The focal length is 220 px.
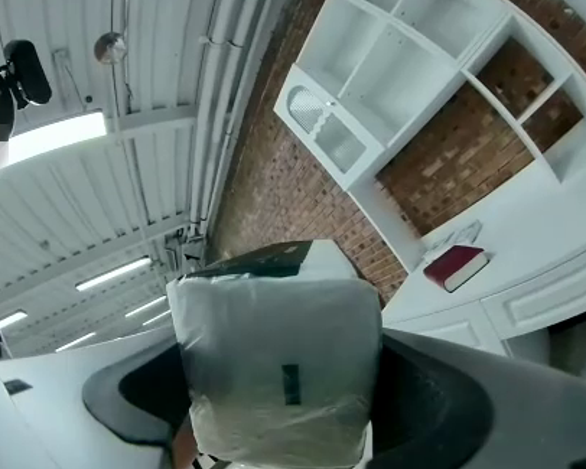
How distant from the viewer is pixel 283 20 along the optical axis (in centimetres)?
120.7

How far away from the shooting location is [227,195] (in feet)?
9.949

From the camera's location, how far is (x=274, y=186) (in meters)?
2.123

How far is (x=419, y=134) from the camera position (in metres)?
1.008

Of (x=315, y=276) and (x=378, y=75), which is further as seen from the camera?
(x=378, y=75)

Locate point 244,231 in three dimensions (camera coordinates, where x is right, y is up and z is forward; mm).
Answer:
(-689, 37, 3070)

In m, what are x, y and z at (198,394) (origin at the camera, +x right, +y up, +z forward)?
(-0.041, -0.072, 0.081)

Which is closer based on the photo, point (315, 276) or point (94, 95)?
point (315, 276)

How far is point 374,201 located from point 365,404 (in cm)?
118.3

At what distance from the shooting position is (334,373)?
79mm

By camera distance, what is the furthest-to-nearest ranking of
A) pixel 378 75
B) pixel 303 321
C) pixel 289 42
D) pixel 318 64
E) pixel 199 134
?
pixel 199 134, pixel 289 42, pixel 318 64, pixel 378 75, pixel 303 321

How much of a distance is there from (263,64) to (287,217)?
1.436m

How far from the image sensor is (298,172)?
1.804m

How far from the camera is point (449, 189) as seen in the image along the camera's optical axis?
3.316 ft

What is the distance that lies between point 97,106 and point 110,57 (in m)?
0.697

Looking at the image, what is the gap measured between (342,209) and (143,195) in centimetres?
246.2

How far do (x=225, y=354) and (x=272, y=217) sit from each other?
7.665 ft

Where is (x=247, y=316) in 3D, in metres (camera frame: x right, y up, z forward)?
(-0.017, -0.031, 0.078)

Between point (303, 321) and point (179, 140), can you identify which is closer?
point (303, 321)

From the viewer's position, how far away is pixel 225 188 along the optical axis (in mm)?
2962

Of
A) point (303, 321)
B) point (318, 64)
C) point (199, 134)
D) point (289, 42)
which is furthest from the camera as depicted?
point (199, 134)

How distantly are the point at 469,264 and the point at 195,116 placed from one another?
2.251 metres

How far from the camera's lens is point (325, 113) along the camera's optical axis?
1020mm
